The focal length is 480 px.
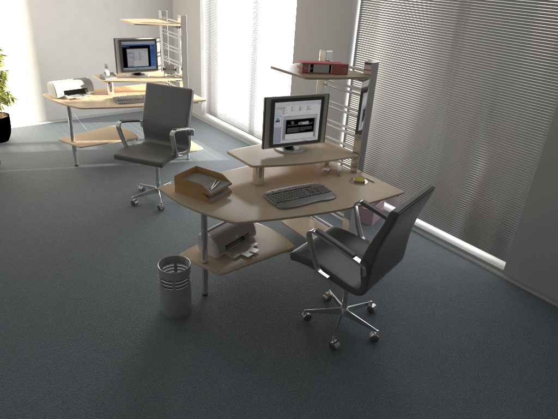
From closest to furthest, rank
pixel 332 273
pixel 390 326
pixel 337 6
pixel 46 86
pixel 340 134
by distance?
pixel 332 273 < pixel 390 326 < pixel 337 6 < pixel 340 134 < pixel 46 86

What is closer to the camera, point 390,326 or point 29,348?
point 29,348

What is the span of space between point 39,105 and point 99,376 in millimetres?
4935

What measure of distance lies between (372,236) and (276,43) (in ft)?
8.99

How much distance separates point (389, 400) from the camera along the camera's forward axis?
8.88 ft

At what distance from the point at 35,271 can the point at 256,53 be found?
3621 millimetres

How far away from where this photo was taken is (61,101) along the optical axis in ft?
16.4

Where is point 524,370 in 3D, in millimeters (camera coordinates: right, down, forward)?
(1513, 989, 2978)

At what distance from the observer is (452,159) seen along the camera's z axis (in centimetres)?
410

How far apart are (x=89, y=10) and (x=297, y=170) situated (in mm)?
4447

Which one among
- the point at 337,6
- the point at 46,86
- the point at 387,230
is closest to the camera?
the point at 387,230

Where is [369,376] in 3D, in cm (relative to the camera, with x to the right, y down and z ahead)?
(53, 99, 285)

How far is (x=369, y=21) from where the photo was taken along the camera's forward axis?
4.42m

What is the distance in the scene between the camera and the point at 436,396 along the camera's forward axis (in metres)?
2.75

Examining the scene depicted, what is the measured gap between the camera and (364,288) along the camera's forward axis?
9.00ft

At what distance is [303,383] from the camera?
9.12 feet

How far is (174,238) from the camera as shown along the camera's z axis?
13.5ft

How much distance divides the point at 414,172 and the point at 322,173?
46.9 inches

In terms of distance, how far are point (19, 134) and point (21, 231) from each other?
263 centimetres

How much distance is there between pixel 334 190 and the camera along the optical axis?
135 inches

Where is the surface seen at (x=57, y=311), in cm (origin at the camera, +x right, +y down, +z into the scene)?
(-147, 68, 320)

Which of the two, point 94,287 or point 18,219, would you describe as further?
point 18,219

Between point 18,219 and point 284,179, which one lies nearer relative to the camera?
point 284,179
